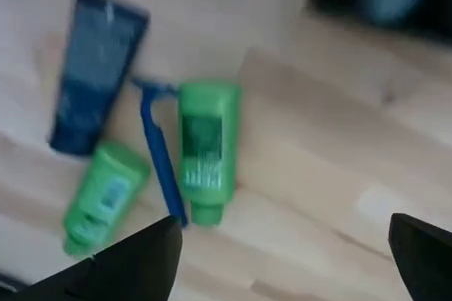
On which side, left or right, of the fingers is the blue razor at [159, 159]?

left

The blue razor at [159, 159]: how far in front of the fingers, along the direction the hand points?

11.0 centimetres

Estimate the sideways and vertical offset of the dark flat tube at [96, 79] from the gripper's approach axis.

11.3 centimetres left; 4.2 centimetres up

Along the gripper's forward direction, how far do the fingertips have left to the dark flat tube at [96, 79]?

11.3 centimetres

